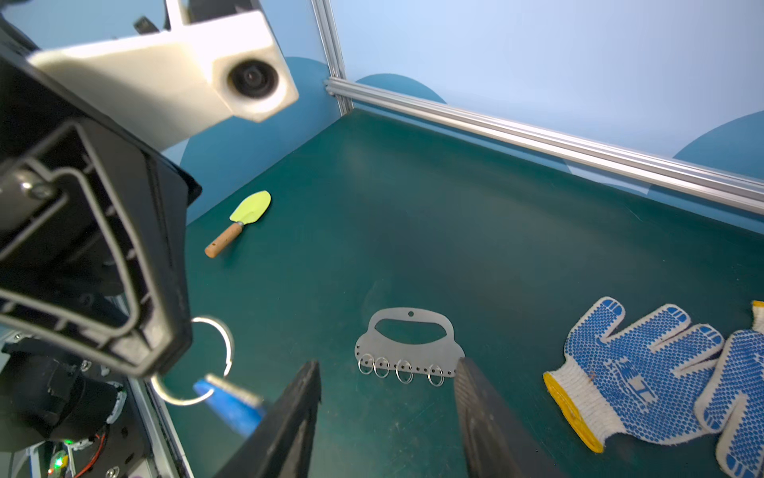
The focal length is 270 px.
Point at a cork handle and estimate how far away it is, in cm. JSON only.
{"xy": [229, 234], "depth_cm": 53.9}
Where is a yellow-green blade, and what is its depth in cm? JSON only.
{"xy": [253, 206], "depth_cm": 61.4}
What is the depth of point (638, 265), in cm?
40.1
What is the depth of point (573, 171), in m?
0.540
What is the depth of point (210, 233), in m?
0.589
